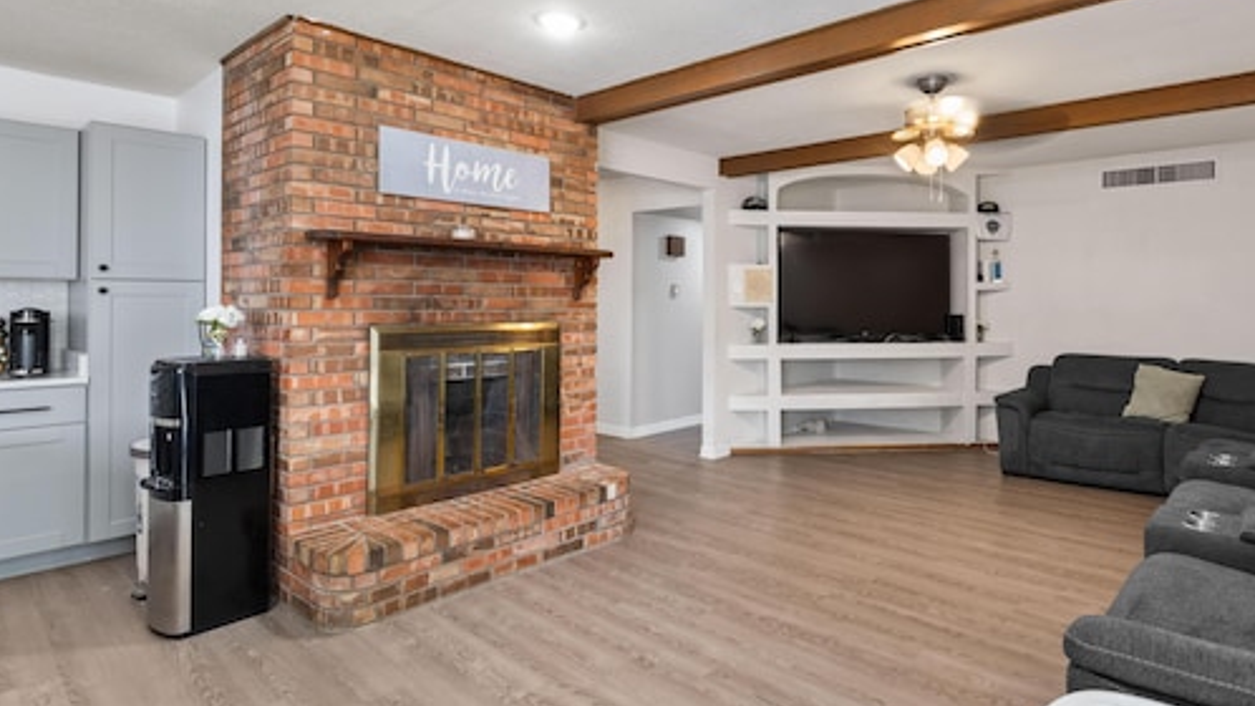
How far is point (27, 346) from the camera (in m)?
3.596
